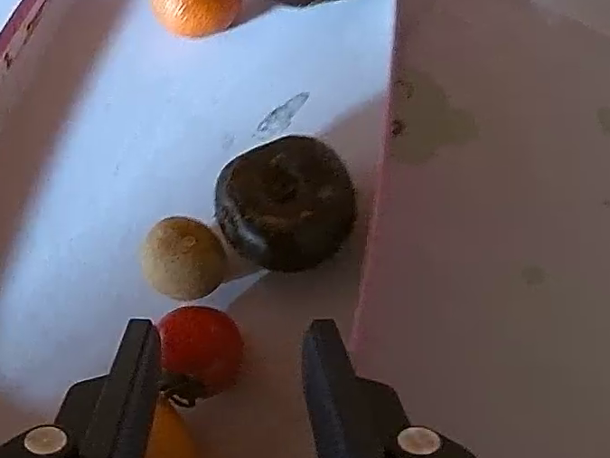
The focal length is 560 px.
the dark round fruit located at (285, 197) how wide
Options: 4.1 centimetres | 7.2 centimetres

4.1 centimetres

